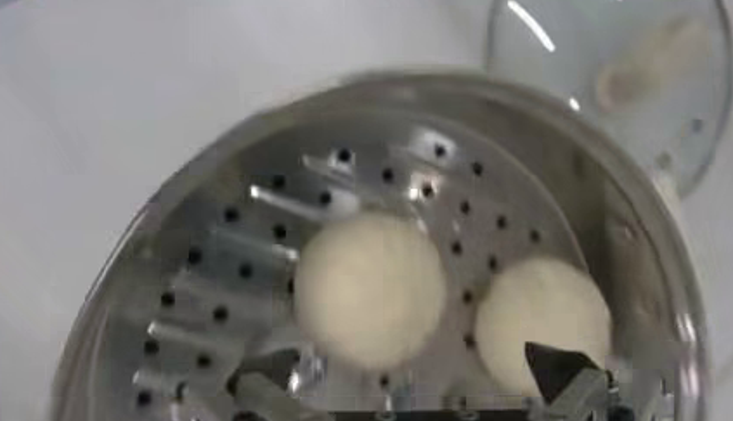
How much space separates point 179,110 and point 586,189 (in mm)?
277

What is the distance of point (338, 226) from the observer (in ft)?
0.891

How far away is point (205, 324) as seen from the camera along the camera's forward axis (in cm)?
27.0

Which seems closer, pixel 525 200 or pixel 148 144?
pixel 525 200

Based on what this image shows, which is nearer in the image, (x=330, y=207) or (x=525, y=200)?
(x=330, y=207)

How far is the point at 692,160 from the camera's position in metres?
0.565

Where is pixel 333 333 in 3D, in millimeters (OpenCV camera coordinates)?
(-14, 55, 255)

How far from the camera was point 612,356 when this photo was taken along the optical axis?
13.06 inches

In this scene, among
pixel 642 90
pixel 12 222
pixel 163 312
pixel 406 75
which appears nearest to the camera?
pixel 406 75

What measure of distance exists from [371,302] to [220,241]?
78 mm

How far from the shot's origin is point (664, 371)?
11.75 inches

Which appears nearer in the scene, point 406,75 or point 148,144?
point 406,75

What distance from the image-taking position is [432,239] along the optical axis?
309mm

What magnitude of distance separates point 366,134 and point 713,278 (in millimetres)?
470

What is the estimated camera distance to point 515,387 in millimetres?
306

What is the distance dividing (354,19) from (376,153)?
0.647ft

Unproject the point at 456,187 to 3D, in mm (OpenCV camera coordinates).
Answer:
(50, -12, 314)

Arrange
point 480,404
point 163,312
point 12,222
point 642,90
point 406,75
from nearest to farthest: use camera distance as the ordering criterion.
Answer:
point 406,75
point 163,312
point 480,404
point 12,222
point 642,90

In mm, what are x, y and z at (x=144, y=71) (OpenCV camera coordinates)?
(-152, -95, 400)

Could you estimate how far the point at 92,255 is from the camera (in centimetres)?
38.7

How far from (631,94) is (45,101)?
456mm

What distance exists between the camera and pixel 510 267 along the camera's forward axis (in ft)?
1.042

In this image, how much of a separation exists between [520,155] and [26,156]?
31.1 centimetres
